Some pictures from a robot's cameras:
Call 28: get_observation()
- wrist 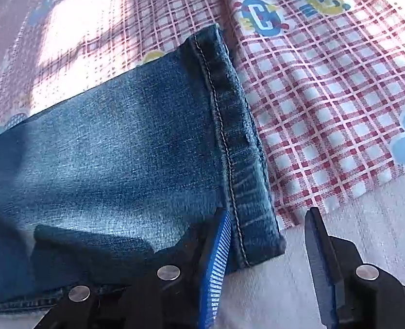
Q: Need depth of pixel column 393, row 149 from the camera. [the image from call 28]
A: Roughly 13.1 cm.
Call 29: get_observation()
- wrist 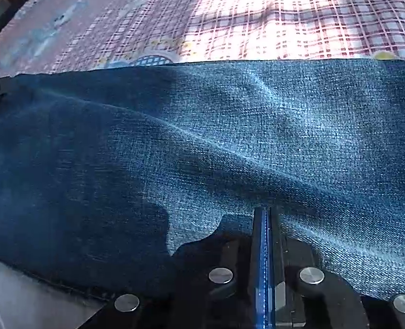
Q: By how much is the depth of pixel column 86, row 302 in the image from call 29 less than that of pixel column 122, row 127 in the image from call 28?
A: 3.8 cm.
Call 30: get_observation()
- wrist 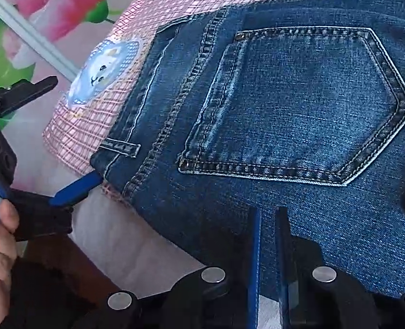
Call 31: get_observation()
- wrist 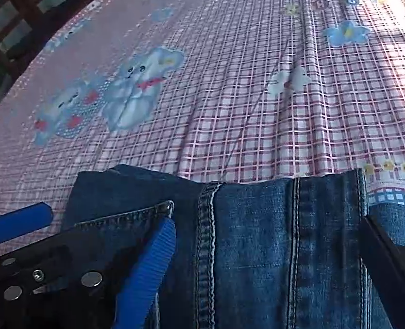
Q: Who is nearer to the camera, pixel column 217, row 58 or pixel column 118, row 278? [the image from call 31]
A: Pixel column 118, row 278.
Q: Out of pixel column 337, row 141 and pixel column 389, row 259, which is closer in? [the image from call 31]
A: Pixel column 389, row 259.
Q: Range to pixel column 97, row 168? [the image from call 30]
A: Roughly 26.8 cm.
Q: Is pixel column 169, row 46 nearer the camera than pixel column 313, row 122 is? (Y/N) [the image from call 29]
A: N.
